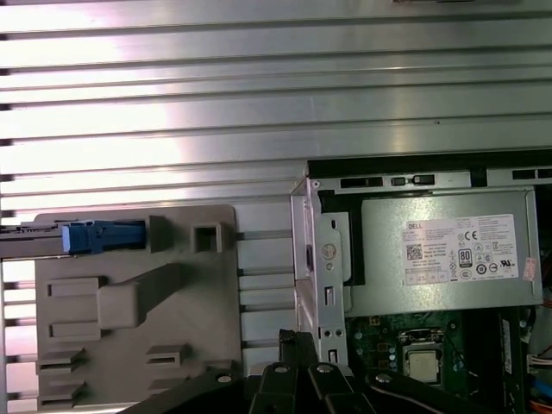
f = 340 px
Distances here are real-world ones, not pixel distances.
### So how far is point (x=178, y=142) from point (x=50, y=242)?
The distance from point (x=178, y=142) to point (x=50, y=242) is 19.1 centimeters.

### Compute the depth of point (x=470, y=301) in camera coordinates.
From the viewpoint of this photo, point (x=470, y=301) is 22.3 centimeters away.

### How far is point (x=470, y=280) from where the picture was taken?
From the look of it, point (x=470, y=280) is 22.4 centimeters from the camera.

### Please report the distance between the lens and point (x=121, y=157).
Point (x=121, y=157) lies at roughly 37.9 centimeters from the camera.

